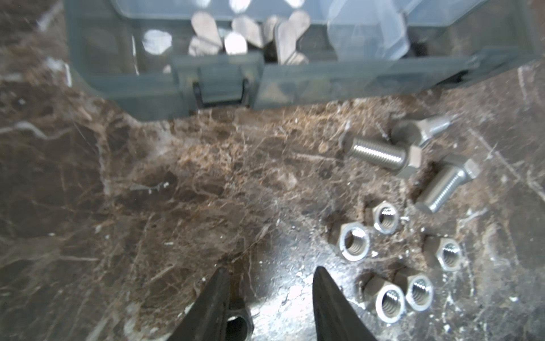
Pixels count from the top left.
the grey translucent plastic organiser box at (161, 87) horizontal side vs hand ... left
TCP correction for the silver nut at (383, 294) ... right by 7.7 centimeters, down by 4.1 centimeters
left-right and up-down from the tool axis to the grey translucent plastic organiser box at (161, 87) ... left by 4.5 centimeters, up by 8.1 centimeters
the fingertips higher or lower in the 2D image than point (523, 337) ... higher
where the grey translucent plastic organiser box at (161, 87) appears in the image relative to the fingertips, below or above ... above
